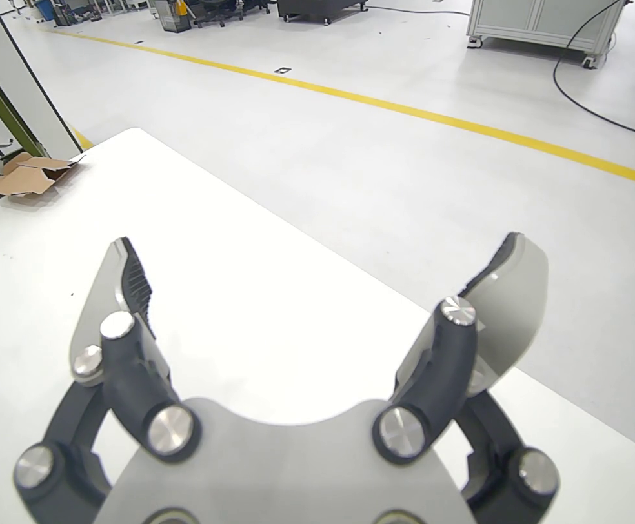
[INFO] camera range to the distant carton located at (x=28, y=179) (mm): 548
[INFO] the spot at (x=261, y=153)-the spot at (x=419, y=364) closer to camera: spot at (x=419, y=364)
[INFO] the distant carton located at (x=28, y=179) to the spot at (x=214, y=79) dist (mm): 2032
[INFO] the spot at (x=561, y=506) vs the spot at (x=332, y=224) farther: spot at (x=332, y=224)
